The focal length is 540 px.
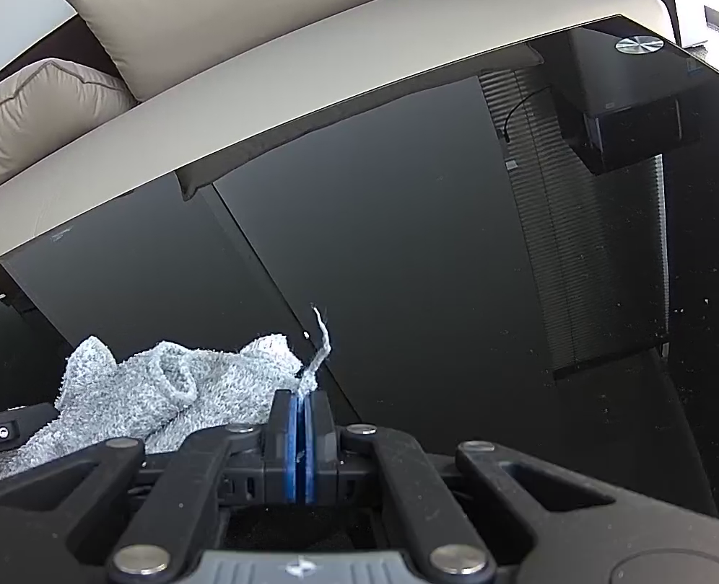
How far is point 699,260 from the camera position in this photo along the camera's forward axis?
0.179 m

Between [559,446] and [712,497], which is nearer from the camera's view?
[712,497]

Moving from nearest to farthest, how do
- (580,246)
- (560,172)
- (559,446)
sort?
1. (559,446)
2. (580,246)
3. (560,172)

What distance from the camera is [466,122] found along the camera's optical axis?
331 mm

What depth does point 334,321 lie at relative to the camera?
236 mm

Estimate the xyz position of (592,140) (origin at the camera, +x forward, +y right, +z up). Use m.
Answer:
(0.264, 0.128, 0.081)

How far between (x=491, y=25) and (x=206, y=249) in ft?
1.577

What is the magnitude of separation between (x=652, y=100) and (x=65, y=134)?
1.255 meters

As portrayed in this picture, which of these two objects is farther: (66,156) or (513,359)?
(66,156)

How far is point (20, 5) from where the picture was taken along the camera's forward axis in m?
1.216

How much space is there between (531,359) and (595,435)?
40 mm

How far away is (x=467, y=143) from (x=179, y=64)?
3.337ft

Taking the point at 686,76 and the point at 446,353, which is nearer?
the point at 446,353

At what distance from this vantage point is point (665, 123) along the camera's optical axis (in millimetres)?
251

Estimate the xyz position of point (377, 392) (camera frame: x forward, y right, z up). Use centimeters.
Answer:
(19.7, 0.7, -3.7)

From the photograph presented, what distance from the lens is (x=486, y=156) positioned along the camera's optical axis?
0.291 metres

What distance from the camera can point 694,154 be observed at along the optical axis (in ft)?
0.732

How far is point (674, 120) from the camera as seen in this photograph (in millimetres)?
249

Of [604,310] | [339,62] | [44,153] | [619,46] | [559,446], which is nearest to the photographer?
[559,446]

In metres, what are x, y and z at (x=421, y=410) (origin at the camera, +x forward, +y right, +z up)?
(0.184, 0.022, -0.041)

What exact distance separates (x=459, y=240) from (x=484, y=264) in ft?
0.076

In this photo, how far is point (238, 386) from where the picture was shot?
0.167m

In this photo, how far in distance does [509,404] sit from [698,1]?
1586mm
